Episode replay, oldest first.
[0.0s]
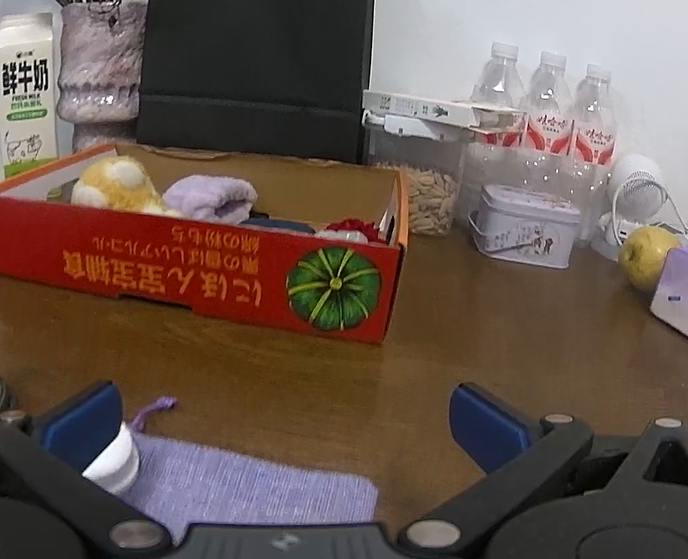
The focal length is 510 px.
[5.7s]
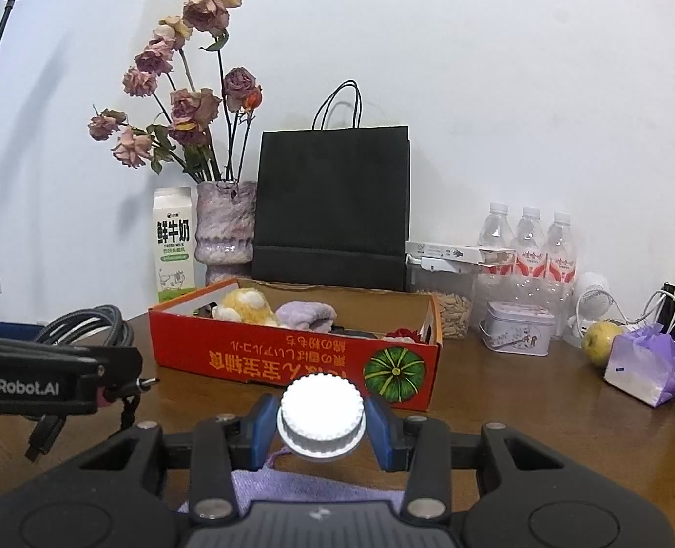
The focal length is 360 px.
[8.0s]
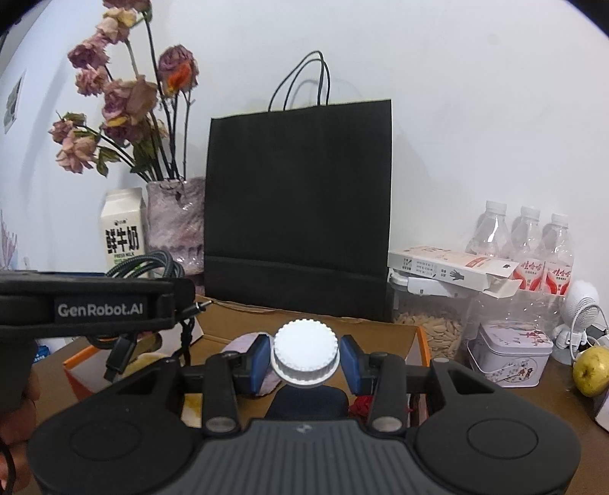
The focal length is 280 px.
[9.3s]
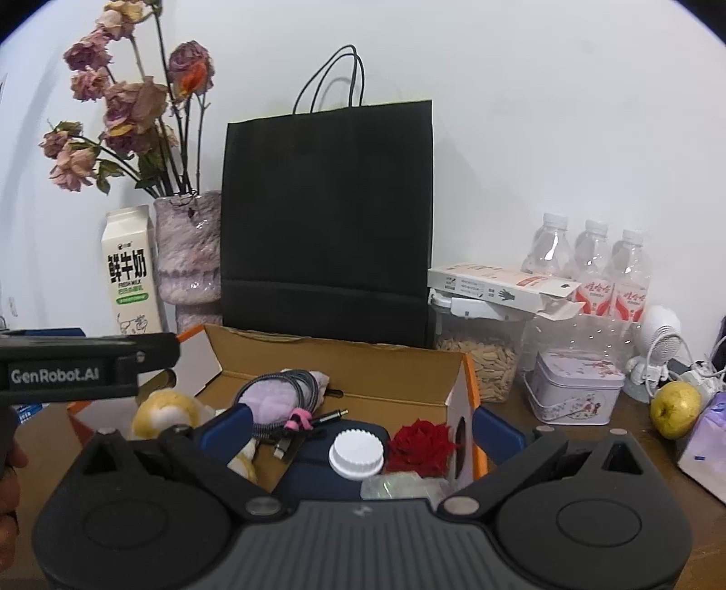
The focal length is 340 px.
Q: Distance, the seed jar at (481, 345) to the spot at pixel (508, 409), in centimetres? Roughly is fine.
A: 8
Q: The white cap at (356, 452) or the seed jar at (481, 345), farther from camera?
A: seed jar
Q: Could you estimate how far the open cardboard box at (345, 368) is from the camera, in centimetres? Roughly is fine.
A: 37
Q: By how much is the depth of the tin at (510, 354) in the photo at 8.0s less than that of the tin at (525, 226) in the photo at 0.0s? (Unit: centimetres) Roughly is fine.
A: 22
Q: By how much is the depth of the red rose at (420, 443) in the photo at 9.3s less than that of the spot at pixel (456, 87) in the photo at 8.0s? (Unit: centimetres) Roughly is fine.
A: 4
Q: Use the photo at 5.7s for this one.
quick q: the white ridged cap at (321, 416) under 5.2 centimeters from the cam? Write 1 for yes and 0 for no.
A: 0
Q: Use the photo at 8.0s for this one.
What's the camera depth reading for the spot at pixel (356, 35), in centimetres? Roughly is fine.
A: 33
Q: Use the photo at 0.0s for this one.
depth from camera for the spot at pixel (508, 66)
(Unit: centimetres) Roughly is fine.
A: 53
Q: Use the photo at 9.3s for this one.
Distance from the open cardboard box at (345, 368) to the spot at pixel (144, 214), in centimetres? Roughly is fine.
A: 35
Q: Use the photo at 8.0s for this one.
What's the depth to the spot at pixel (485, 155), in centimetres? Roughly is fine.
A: 33
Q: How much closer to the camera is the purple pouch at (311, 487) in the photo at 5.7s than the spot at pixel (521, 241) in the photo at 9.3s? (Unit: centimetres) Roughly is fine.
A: 19
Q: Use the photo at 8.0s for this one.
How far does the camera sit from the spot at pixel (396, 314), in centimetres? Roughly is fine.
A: 34
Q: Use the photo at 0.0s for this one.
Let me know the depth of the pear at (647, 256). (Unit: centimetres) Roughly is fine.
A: 44
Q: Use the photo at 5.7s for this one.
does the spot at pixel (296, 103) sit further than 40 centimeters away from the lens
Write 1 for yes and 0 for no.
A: 1
